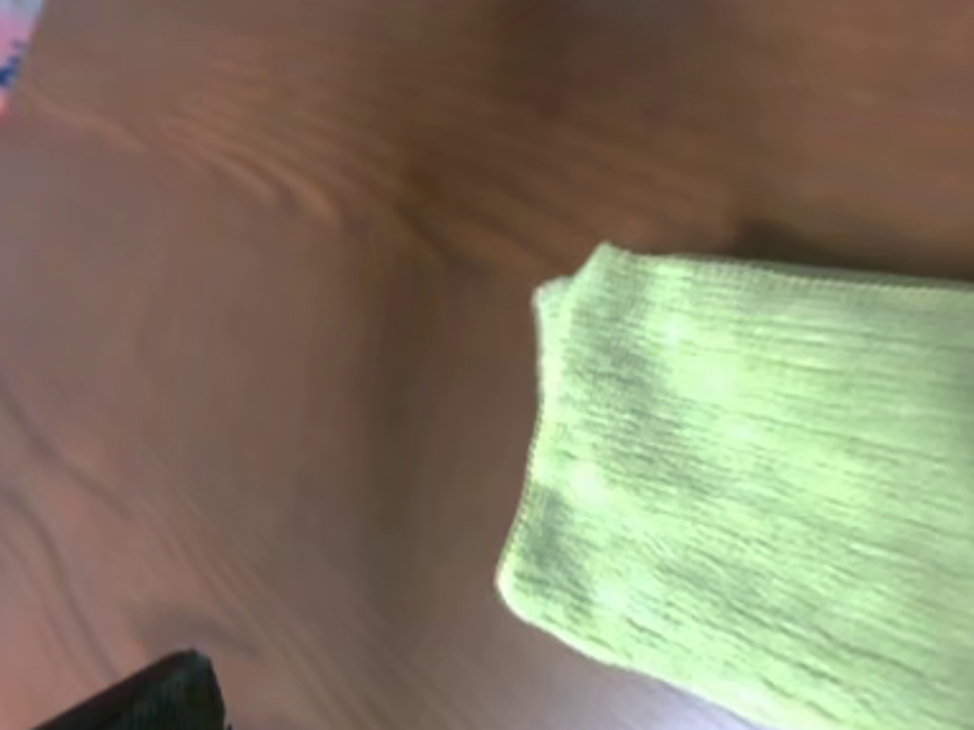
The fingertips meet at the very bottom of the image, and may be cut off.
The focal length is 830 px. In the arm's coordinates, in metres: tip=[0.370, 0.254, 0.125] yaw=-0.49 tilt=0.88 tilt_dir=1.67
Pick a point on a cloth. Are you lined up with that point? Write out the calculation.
Cloth: at (860, 474)
Going straight down, the gripper lands at: (859, 672)
Error right in the image ≈ 0.005 m
Error up in the image ≈ 0.041 m
Image right, in the arm's axes = (cos(yaw), sin(yaw)) = (cos(-0.49), sin(-0.49)) = (0.882, -0.471)
Image up, in the arm's axes = (-sin(yaw), cos(yaw)) = (0.471, 0.882)
Move = error right * image right + error up * image up = 0.005 * (0.882, -0.471) + 0.041 * (0.471, 0.882) = (0.024, 0.034) m
New position = tip + move = (0.370, 0.254) + (0.024, 0.034) = (0.394, 0.288) m
Distance to move = sqrt(0.024^2 + 0.034^2) = 0.042 m
Lined up (within 0.02 m)? 0.042 >= 0.02, so no
